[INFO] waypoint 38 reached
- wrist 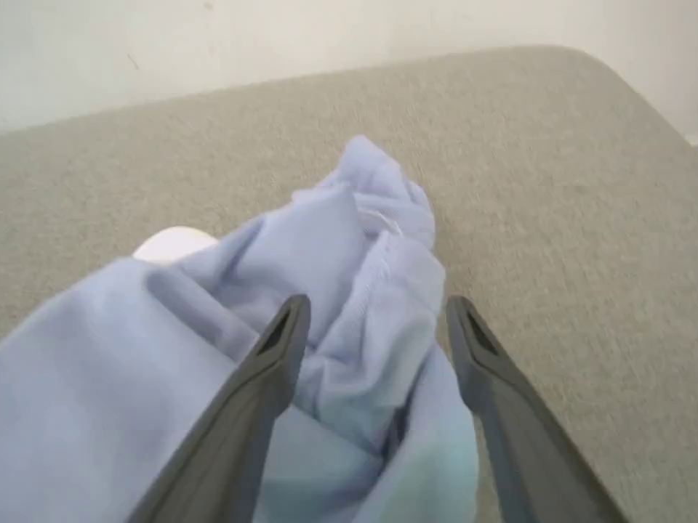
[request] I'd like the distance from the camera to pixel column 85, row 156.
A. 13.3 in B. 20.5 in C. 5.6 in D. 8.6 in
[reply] A
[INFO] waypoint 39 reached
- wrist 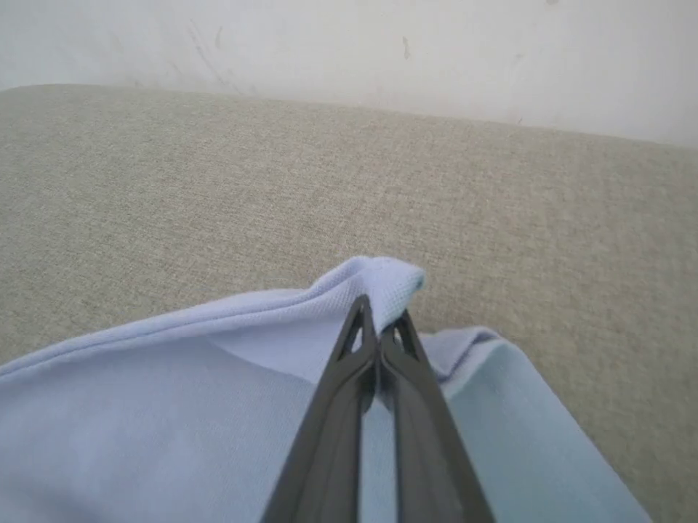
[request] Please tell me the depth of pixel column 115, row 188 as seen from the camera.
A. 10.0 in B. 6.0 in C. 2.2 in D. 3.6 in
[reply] A
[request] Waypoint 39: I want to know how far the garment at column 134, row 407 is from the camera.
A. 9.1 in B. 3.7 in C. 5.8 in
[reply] C
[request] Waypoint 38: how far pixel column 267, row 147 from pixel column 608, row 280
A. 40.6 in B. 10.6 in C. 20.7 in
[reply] B
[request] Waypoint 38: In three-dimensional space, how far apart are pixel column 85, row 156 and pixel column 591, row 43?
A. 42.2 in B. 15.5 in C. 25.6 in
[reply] C
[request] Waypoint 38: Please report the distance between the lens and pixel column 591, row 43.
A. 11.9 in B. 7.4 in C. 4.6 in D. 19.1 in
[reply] D
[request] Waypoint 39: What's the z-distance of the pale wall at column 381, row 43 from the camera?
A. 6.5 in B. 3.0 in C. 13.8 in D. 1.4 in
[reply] C
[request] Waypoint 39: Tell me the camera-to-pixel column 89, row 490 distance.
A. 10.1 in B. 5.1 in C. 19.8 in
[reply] B
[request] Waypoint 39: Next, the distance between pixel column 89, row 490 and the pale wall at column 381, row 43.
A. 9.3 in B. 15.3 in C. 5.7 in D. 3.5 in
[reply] B
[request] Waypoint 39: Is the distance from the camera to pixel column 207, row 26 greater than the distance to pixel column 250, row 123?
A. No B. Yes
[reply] B
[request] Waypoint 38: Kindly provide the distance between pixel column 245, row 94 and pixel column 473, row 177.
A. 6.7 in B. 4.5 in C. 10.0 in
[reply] C
